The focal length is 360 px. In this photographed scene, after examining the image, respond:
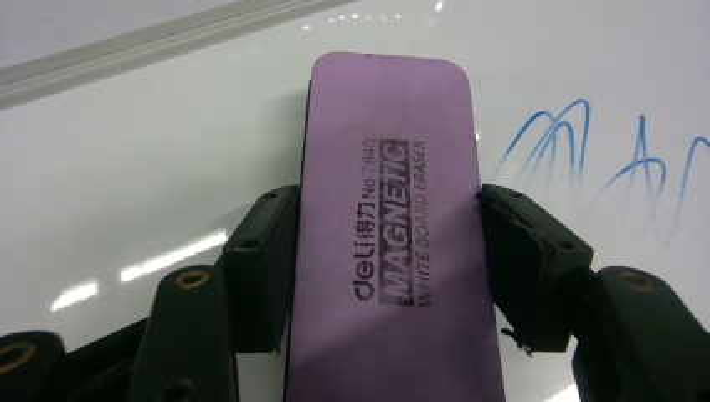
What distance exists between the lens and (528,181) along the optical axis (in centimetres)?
13.7

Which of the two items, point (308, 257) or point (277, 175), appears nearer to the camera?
point (308, 257)

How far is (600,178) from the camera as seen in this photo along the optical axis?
5.51 inches

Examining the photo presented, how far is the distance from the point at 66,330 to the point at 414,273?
107 millimetres

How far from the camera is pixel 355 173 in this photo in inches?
3.62

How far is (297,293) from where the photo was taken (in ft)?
0.267

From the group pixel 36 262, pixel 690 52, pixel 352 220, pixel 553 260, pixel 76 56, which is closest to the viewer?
pixel 553 260

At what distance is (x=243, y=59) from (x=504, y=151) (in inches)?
4.39

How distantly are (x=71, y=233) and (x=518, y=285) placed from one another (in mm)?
136

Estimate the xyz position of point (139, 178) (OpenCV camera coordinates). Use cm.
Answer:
(-7.7, -0.8, 12.8)

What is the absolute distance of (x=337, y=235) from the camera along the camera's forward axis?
86mm

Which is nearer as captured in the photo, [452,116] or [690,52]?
[452,116]

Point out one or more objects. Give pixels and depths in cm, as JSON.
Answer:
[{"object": "purple magnetic whiteboard eraser", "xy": [389, 243], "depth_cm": 8.6}, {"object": "writing", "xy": [642, 138], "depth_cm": 14.8}]

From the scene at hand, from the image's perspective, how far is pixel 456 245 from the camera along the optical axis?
0.088 metres

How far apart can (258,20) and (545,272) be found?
14.8cm

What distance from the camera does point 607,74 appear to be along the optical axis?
0.159m

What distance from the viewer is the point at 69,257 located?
0.117 meters

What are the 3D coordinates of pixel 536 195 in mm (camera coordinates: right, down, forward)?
(68, -2, 135)
